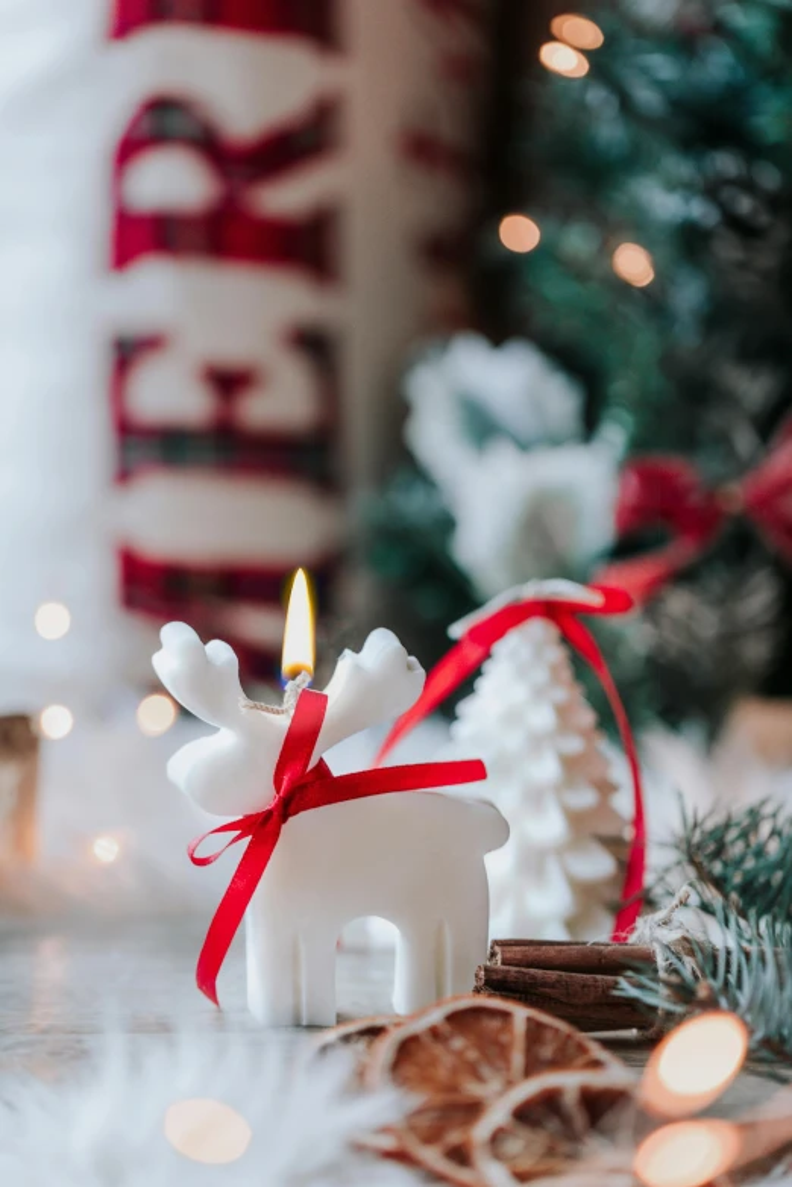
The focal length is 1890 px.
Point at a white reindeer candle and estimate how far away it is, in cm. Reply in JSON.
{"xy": [330, 828], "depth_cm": 43.9}
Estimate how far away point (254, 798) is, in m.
0.437
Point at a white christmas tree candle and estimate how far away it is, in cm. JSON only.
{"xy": [543, 790], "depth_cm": 50.1}
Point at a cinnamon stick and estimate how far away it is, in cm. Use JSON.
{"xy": [563, 995], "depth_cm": 42.9}
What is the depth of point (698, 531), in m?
0.710
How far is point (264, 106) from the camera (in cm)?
72.2
